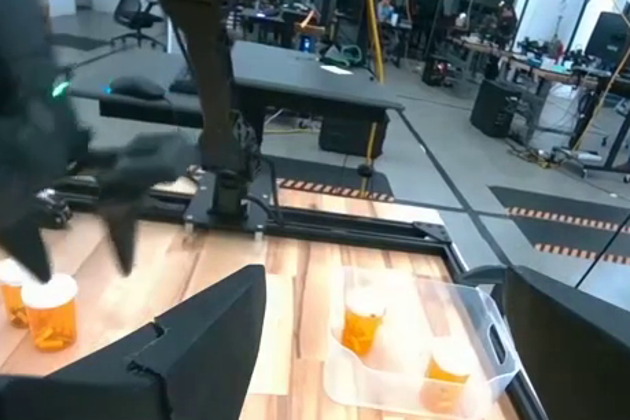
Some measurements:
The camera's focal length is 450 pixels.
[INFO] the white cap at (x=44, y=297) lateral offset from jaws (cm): 30.2 to the left
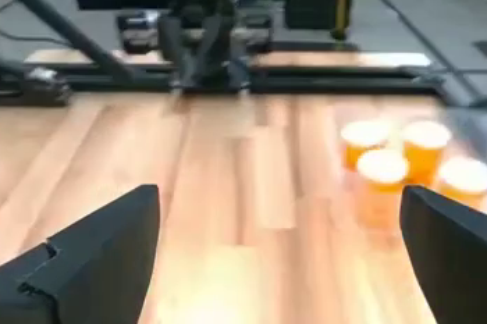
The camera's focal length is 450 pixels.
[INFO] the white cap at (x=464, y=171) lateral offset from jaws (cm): 20.4 to the right
